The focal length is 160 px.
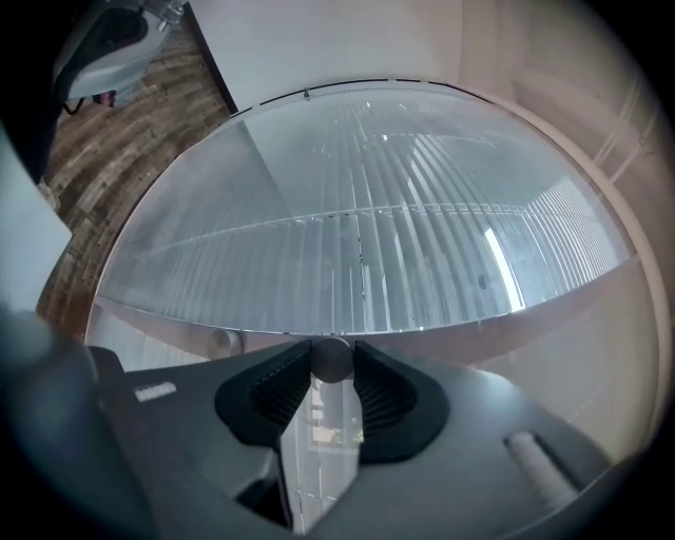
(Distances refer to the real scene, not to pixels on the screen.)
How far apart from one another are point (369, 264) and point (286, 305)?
9.4 centimetres

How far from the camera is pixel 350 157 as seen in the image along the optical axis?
0.27m

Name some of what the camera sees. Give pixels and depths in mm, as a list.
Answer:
- small round knob (332, 358): 104 mm

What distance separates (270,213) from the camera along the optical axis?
230mm

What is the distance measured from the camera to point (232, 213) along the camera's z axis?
0.25 meters

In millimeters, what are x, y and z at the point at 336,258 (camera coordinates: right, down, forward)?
(4, -6, 170)

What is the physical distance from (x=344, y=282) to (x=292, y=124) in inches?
22.86

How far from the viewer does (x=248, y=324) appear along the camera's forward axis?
14.8 centimetres

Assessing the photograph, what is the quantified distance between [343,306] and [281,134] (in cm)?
54.0

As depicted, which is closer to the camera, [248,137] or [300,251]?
[300,251]

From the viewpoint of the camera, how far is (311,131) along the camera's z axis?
36.8cm

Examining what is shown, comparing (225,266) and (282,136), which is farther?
(282,136)

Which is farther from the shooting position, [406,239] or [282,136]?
[282,136]

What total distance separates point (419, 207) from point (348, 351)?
0.19 meters

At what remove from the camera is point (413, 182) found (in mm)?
211

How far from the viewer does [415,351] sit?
0.339ft

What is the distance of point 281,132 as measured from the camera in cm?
41.1

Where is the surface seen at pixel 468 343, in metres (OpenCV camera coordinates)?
(0.106, 0.062, 0.095)
